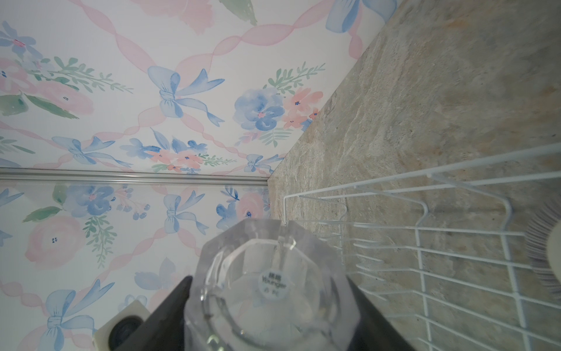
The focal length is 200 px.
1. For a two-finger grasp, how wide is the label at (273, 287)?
About 11mm.
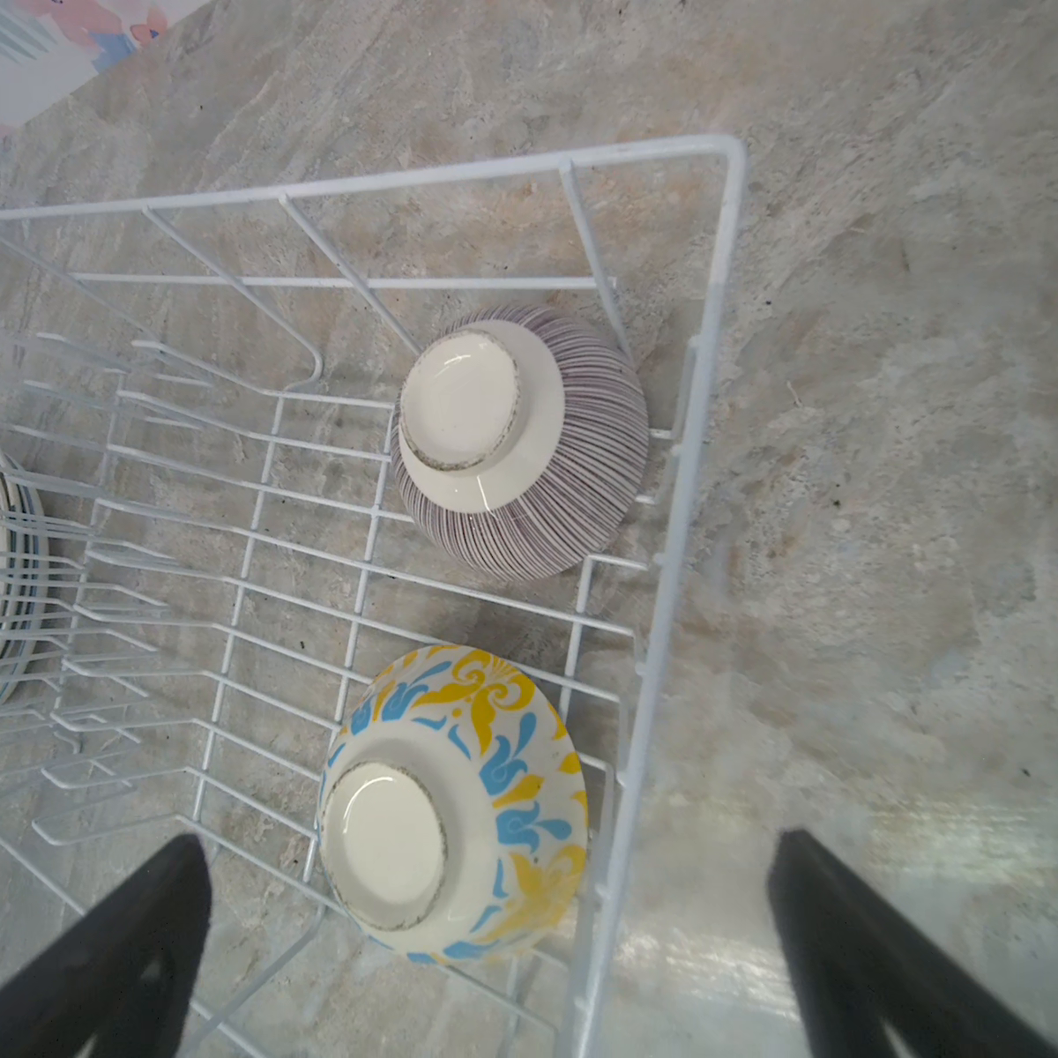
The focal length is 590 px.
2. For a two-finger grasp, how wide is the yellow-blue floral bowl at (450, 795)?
About 101mm.
